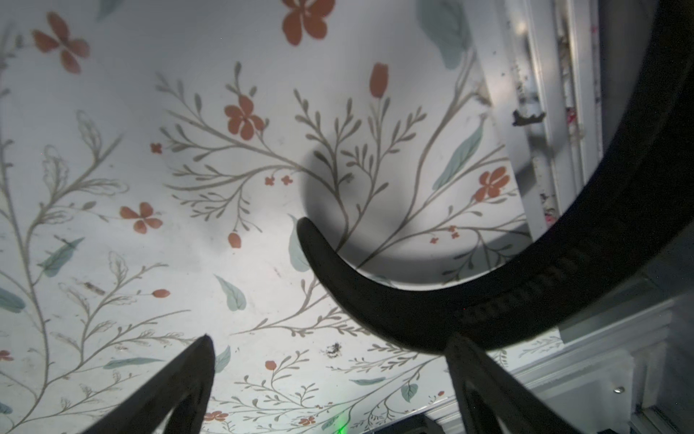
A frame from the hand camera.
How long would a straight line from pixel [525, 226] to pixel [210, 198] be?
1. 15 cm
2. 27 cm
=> 1. 15 cm
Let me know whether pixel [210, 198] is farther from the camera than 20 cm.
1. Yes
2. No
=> 2. No
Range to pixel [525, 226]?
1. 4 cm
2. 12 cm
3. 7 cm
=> 2. 12 cm
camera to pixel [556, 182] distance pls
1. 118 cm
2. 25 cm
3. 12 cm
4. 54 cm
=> 3. 12 cm
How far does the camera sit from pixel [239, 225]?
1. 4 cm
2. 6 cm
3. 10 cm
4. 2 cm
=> 3. 10 cm
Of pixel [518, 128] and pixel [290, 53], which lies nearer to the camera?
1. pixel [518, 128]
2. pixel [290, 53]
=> 2. pixel [290, 53]
